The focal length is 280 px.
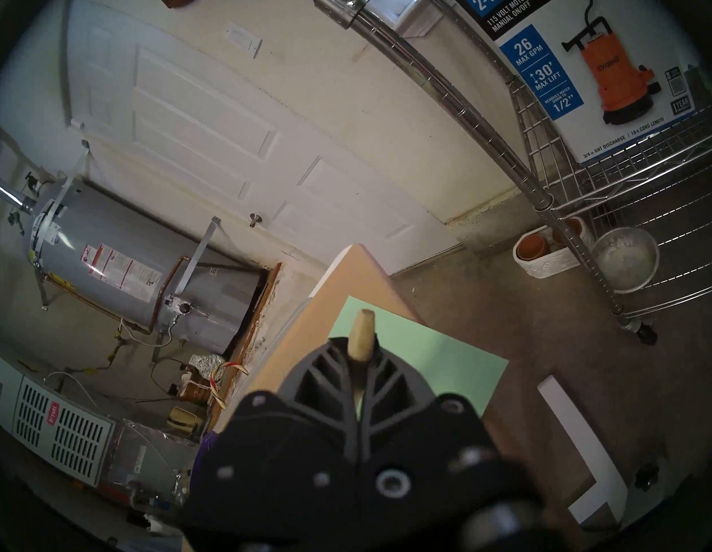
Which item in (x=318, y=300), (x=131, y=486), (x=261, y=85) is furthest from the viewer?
(x=131, y=486)

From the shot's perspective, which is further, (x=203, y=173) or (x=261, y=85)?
(x=203, y=173)

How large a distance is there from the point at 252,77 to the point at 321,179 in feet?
1.50

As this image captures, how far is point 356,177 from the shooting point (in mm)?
1089

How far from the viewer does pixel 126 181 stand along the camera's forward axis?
142.5 cm

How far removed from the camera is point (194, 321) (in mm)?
1524

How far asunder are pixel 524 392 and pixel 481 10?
934 mm

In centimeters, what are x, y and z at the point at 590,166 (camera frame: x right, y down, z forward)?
(33.2, -15.4, 33.6)

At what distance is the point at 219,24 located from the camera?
642mm

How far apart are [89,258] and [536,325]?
2.12 meters

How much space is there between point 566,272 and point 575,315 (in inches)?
6.29

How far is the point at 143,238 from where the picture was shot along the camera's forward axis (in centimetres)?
148.1

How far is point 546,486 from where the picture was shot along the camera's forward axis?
23.54 inches

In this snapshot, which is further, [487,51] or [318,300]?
[487,51]

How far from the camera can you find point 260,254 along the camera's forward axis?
1.80 meters

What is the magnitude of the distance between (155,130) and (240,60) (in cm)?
66.2

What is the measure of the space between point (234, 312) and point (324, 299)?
54.37 inches

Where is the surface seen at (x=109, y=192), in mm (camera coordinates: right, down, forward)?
(-1612, -542, 1538)

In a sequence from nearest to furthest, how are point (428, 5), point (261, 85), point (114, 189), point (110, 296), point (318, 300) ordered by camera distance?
point (318, 300), point (428, 5), point (261, 85), point (110, 296), point (114, 189)

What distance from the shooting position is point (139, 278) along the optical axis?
4.593 feet

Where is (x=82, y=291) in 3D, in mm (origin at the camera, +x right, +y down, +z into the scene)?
(-1588, 100, 1335)

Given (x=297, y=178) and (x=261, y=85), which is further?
(x=297, y=178)

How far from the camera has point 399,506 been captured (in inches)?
1.82
